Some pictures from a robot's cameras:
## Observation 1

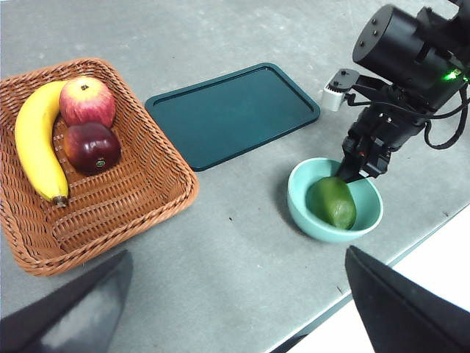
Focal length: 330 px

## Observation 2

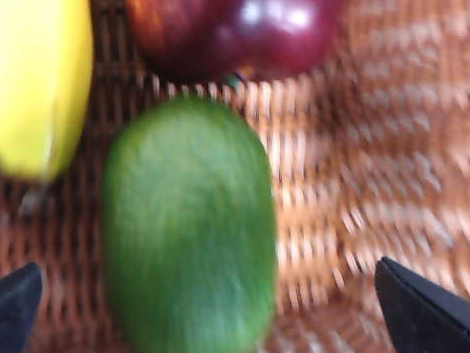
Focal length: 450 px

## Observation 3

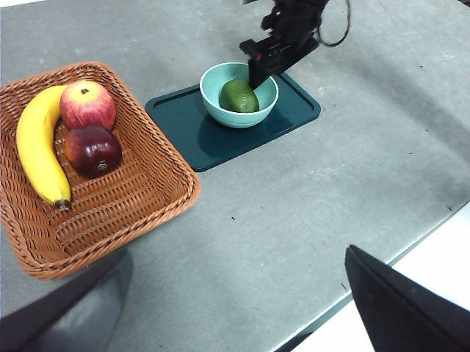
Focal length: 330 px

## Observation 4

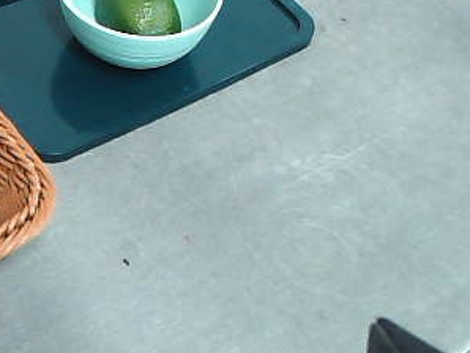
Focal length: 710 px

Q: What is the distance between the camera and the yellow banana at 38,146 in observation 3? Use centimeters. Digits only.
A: 40.4
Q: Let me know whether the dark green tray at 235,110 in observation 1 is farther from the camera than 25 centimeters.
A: Yes.
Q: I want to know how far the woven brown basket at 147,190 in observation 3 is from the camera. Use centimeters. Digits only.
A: 43.5
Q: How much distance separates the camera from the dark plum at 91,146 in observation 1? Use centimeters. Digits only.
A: 39.8
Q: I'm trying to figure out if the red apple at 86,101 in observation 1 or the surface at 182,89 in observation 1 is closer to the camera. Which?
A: red apple at 86,101 in observation 1
